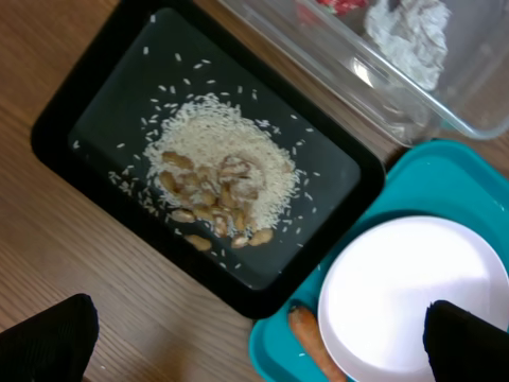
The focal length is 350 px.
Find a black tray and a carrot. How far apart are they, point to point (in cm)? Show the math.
Black tray: pixel (97, 109), depth ≈ 32.6 cm
Carrot: pixel (304, 328), depth ≈ 33.2 cm
Difference in the image plane ≈ 28.9 cm
Depth difference = 33.2 − 32.6 = 0.6 cm
Total distance = √(difference in the image plane² + depth difference²) = √(28.9² + 0.6²) = 28.9 cm
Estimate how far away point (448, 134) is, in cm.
32.9
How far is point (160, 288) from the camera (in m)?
0.355
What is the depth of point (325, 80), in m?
0.321
